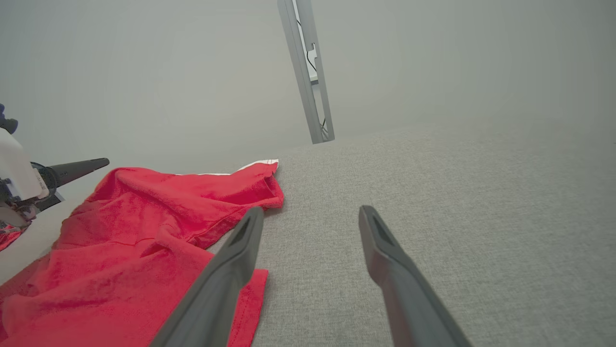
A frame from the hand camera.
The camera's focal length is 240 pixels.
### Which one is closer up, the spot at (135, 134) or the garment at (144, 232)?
the garment at (144, 232)

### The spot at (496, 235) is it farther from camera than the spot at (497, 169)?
no

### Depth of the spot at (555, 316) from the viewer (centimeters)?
12.7 cm

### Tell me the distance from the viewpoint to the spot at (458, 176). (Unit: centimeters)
24.1 cm

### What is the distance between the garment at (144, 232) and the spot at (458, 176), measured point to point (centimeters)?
34.3 cm

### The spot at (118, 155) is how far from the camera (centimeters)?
72.6 cm

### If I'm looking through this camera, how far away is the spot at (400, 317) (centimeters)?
6.3 cm

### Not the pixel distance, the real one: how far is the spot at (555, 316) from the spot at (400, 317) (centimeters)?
13.7 cm

